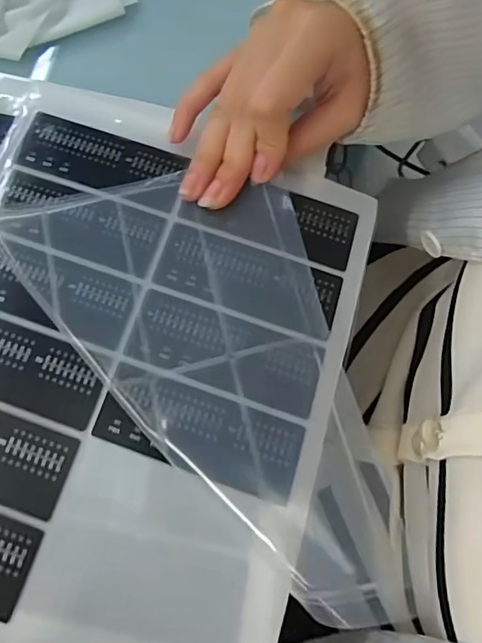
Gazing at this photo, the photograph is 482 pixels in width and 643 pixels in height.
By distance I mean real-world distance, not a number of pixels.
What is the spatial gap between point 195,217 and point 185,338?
0.065 m

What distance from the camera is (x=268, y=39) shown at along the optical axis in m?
0.220

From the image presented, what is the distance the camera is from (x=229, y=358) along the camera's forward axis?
0.236 m

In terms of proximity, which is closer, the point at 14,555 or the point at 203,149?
the point at 14,555

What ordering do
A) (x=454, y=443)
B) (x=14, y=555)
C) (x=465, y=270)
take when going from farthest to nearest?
(x=465, y=270) → (x=454, y=443) → (x=14, y=555)

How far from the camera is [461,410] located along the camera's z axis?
250 millimetres

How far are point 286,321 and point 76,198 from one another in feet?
0.418

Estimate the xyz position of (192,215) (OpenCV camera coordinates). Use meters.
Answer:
(-0.026, -0.057, 0.260)

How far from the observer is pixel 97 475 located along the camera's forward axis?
22.8 centimetres

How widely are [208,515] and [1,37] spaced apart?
0.302 meters

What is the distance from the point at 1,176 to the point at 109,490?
0.170m

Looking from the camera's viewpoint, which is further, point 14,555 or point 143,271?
point 143,271

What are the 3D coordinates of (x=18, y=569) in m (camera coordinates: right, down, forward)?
(-0.094, 0.103, 0.217)

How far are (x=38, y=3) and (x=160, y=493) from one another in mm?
309

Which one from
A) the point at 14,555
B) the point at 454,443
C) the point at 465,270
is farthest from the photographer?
the point at 465,270

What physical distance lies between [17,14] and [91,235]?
171 millimetres

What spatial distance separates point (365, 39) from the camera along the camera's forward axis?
22.3cm

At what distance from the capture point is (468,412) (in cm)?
24.7

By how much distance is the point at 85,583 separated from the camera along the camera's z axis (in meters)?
0.220

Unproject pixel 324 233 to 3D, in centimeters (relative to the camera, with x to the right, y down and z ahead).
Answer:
(4.4, -4.8, 26.9)

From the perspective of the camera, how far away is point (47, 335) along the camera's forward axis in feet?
0.781

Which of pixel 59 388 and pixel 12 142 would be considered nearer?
pixel 59 388

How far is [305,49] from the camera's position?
21.1 cm
